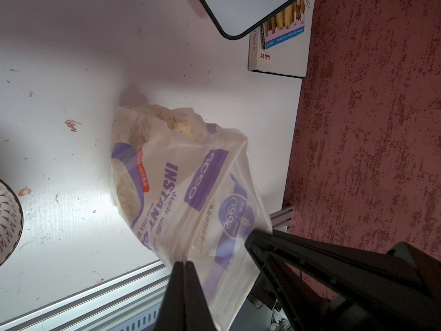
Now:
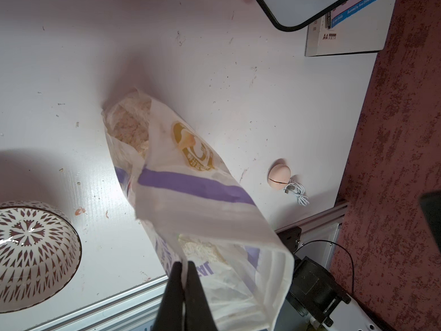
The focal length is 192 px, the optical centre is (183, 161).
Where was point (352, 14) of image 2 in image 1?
[280, 42]
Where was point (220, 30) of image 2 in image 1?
[177, 34]
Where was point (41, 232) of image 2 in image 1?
out of view
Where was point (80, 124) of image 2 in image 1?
[34, 95]
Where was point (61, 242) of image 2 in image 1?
out of view
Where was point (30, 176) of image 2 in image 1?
out of view
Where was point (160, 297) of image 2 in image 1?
[114, 303]
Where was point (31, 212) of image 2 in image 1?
out of view
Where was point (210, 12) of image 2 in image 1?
[169, 17]
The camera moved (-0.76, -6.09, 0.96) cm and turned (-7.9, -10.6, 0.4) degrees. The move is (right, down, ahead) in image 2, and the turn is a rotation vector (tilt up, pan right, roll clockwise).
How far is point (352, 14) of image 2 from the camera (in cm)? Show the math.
Match in image 1: (280, 42)
Lens distortion: small, but non-square pixels can throw off triangulation
Estimated depth ≈ 32.2 cm
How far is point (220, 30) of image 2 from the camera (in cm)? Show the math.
Match in image 1: (177, 34)
Lens distortion: small, but non-square pixels can throw off triangulation
Estimated depth ≈ 26.3 cm
